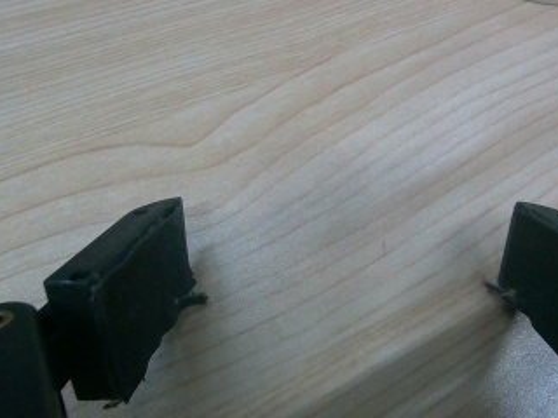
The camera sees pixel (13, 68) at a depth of 0.144 meters.
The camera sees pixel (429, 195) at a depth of 0.108 meters.
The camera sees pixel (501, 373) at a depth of 0.083 meters.
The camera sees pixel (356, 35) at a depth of 0.141 meters.
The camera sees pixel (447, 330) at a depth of 0.089 meters.
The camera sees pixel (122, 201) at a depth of 0.115 meters.
